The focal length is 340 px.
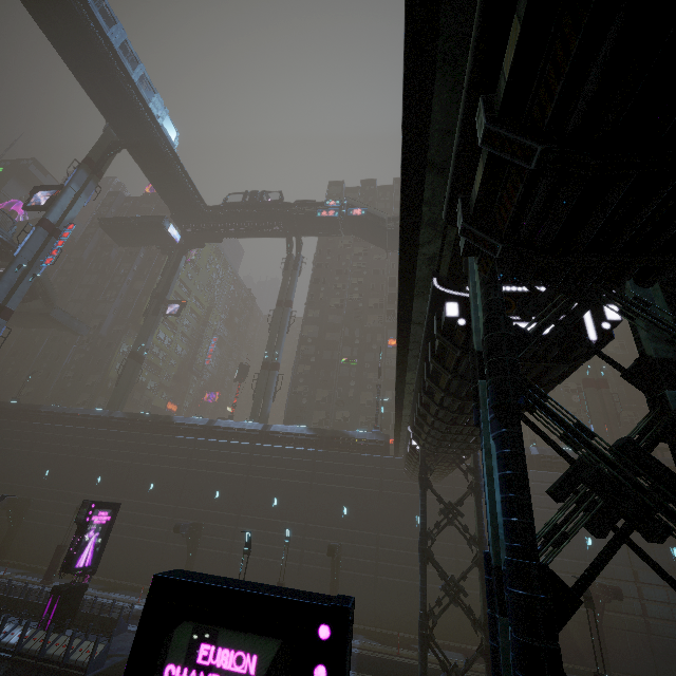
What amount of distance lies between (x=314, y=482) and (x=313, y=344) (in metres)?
21.3

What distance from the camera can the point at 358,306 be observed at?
49438 millimetres

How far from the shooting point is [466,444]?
13.9 metres

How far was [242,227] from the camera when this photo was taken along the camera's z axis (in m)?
47.0

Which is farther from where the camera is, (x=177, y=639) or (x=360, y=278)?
(x=360, y=278)

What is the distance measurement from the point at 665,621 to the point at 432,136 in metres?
34.7

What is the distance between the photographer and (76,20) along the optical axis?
28.6 meters

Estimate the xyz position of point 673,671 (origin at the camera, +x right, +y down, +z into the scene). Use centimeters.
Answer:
(2133, 2120, 2150)

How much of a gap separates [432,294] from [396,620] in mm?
27509

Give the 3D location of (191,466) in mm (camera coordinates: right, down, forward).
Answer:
(-13762, 12073, 31797)

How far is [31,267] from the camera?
3052 centimetres

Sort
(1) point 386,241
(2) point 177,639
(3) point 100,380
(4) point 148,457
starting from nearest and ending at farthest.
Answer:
(2) point 177,639 → (4) point 148,457 → (1) point 386,241 → (3) point 100,380

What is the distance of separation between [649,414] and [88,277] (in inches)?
2970

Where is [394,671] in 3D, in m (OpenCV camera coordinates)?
(2.97, 17.50, 17.75)

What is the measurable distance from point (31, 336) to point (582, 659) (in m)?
77.8

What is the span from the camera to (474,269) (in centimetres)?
639

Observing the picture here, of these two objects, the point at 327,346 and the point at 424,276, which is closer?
the point at 424,276

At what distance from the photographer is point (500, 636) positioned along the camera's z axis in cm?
394

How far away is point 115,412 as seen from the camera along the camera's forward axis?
36688 mm

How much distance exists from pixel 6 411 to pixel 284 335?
105ft

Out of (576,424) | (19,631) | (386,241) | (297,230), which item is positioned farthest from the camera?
(297,230)

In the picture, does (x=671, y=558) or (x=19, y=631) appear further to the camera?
(x=671, y=558)

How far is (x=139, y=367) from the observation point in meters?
43.7
